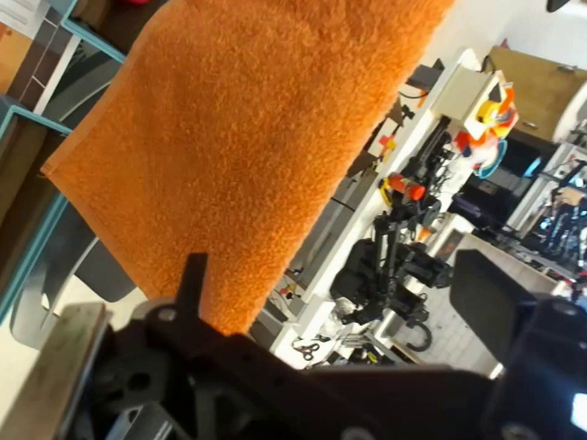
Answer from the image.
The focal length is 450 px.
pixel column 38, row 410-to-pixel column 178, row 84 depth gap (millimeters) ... 219
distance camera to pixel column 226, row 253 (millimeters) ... 251
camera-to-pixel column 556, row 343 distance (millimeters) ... 100
